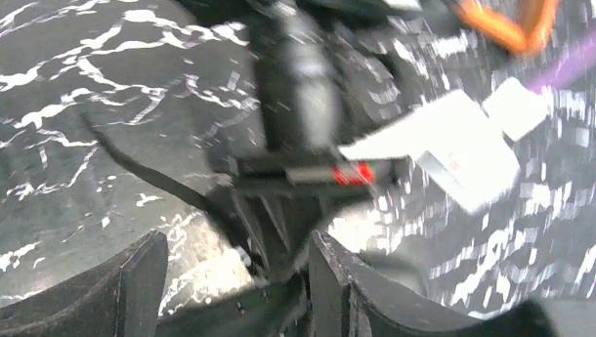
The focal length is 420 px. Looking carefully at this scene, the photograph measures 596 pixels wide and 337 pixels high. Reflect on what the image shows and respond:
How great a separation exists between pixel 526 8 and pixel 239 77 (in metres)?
0.328

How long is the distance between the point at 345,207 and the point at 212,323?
11.7 centimetres

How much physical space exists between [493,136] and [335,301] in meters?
0.138

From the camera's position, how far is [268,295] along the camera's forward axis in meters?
0.291

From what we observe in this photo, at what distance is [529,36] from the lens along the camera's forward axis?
456 mm

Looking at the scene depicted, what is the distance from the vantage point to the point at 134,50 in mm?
348

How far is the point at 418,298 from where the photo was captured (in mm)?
86

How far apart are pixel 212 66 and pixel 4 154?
0.585 ft

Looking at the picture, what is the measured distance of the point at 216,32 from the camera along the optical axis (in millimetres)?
376

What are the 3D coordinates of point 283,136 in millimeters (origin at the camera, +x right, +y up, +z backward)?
(-9, 18, -238)

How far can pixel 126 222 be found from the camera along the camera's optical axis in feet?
1.019

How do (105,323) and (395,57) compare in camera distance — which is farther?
(395,57)

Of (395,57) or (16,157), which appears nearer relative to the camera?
(16,157)

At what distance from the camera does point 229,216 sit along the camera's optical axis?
33.7 centimetres

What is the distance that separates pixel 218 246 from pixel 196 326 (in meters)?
0.075

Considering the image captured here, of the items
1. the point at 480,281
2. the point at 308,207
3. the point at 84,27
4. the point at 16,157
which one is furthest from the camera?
the point at 480,281

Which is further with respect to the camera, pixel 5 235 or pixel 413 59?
pixel 413 59

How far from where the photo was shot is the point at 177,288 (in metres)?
0.310

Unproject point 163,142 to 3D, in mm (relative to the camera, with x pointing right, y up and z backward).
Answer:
(-109, 21, -336)

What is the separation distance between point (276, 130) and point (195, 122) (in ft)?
0.431

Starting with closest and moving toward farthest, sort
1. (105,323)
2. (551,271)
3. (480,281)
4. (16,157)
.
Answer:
(105,323), (16,157), (480,281), (551,271)

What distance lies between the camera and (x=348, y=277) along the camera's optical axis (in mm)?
97

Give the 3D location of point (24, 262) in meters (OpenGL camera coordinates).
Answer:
(-0.196, -0.067, -0.281)
